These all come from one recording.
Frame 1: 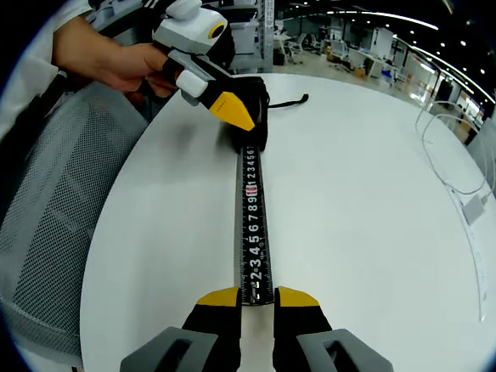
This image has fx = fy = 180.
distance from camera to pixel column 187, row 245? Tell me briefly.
157 mm, roughly.
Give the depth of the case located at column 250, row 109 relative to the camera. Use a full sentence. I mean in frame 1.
The case located at column 250, row 109 sits about 200 mm away.
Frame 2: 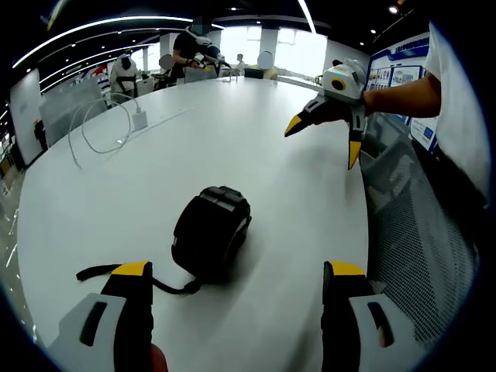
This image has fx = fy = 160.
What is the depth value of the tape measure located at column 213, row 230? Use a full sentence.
The tape measure located at column 213, row 230 sits about 114 mm away.
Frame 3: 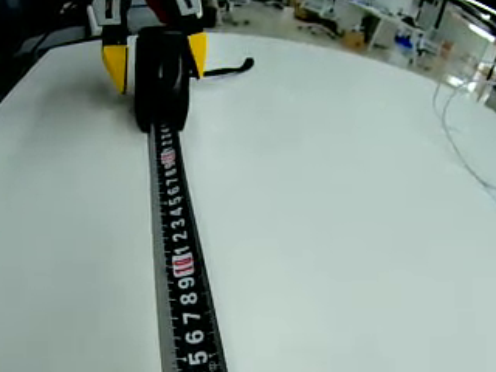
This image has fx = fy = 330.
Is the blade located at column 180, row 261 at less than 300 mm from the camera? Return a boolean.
True
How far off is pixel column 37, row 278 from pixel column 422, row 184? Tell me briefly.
Straight line: 319 mm.
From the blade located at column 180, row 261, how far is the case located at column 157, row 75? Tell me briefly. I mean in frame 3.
Roughly 164 mm.
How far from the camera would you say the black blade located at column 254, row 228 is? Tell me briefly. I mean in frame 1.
Approximately 139 mm.
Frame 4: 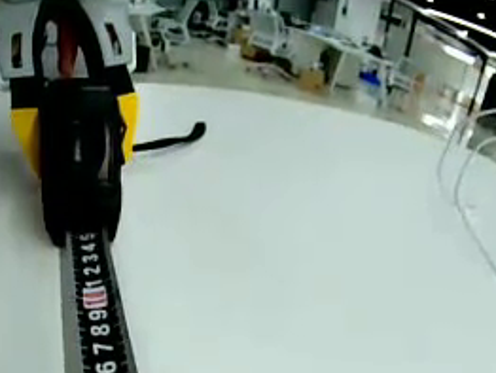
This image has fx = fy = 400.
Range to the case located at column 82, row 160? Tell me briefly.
It's about 201 mm away.
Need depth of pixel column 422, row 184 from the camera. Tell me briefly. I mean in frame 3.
Close to 286 mm.
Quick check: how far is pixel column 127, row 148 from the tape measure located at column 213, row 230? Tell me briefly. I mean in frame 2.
roughly 381 mm
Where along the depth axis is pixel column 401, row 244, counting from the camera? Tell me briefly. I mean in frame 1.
Looks like 138 mm.
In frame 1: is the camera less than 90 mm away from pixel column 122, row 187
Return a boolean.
False
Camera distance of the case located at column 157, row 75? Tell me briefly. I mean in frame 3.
It's roughly 254 mm from the lens.
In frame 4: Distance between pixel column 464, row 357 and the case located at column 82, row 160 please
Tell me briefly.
That's roughly 256 mm.
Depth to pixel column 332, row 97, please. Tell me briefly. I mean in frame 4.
Its depth is about 4294 mm.
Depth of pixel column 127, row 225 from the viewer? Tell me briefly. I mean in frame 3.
Roughly 188 mm from the viewpoint.
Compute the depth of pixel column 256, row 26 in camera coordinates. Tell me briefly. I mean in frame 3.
It's 3987 mm away.
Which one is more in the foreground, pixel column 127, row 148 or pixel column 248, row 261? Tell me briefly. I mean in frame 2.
Pixel column 248, row 261 is nearer the lens.
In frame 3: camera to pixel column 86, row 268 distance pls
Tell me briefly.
The depth is 159 mm.
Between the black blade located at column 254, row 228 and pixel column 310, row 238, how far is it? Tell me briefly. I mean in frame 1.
It's about 57 mm.
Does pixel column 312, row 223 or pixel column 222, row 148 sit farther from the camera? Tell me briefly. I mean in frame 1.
Pixel column 222, row 148 lies farther out.
